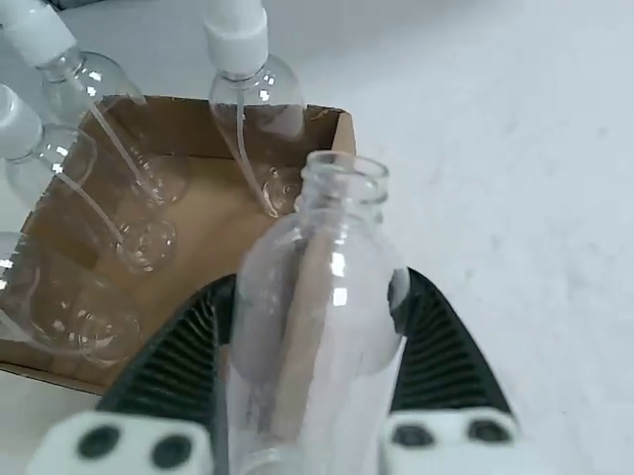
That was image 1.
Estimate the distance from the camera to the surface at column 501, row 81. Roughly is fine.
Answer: It's about 34 centimetres away.
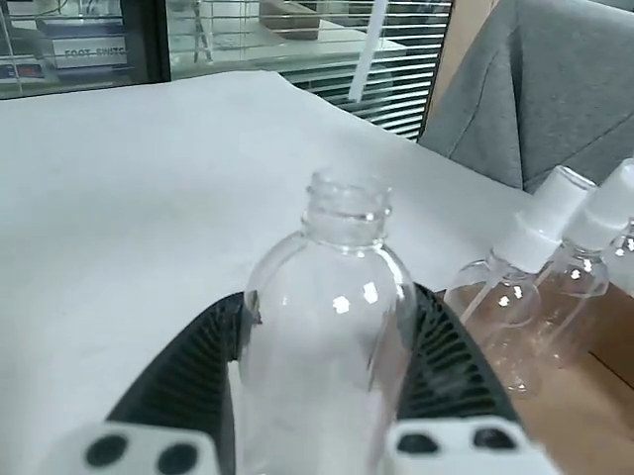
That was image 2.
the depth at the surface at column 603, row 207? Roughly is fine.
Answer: Somewhere near 20 centimetres.
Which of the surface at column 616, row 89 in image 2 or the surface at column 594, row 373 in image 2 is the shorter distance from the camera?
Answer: The surface at column 594, row 373 in image 2, by the look of it.
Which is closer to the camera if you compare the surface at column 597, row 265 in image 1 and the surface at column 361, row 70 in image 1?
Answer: The surface at column 597, row 265 in image 1 sits closer.
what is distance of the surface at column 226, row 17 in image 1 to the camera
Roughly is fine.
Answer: It's roughly 16 centimetres from the lens.
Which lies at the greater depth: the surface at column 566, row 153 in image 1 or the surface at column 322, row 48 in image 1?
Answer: Looks like the surface at column 322, row 48 in image 1.
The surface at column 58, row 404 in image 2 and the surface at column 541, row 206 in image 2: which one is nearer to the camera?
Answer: It looks like the surface at column 541, row 206 in image 2 is nearer.
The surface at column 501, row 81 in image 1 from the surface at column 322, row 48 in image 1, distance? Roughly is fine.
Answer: Around 15 centimetres, point to point.
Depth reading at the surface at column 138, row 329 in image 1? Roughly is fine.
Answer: 27 centimetres from the camera.
